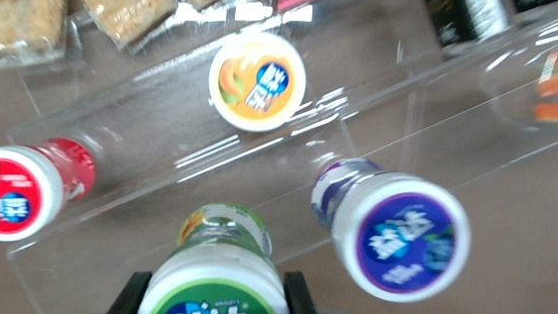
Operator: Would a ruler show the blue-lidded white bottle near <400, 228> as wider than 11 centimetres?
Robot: No.
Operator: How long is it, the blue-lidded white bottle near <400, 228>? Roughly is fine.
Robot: It's 9 centimetres long.
